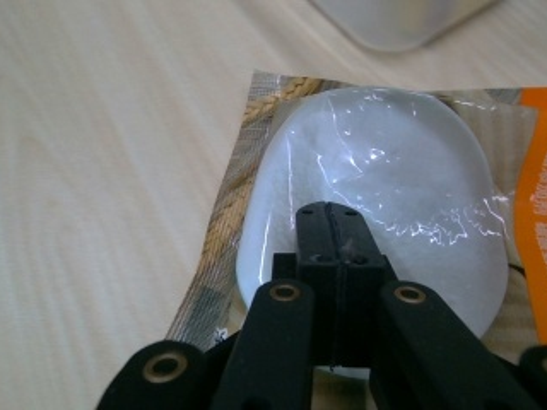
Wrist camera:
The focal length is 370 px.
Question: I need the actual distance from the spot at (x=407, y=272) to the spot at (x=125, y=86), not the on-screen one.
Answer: The distance from the spot at (x=407, y=272) to the spot at (x=125, y=86) is 15 cm.

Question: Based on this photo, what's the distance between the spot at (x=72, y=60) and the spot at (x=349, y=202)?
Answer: The spot at (x=72, y=60) and the spot at (x=349, y=202) sit about 16 cm from each other.

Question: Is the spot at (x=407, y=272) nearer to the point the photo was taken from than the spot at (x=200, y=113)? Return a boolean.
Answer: True

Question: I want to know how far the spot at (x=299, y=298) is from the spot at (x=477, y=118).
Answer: The spot at (x=477, y=118) lies at a distance from the spot at (x=299, y=298) of about 12 cm.

